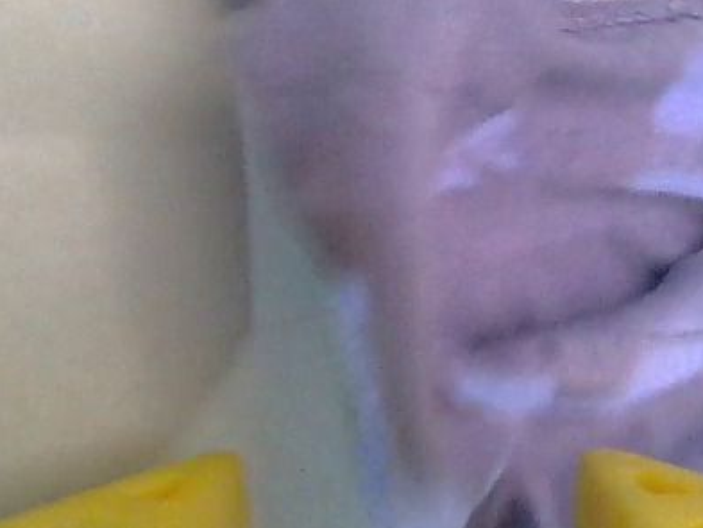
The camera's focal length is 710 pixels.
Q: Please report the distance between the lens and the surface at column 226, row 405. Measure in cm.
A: Approximately 10.7 centimeters
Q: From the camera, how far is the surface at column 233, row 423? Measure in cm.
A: Approximately 10.7 centimeters
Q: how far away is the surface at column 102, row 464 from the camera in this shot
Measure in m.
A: Approximately 0.096 meters
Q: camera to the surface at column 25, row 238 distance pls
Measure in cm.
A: Approximately 9.3 centimeters
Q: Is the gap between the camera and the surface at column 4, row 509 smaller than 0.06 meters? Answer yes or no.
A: No
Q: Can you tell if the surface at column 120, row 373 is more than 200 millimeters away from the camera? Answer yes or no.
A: No
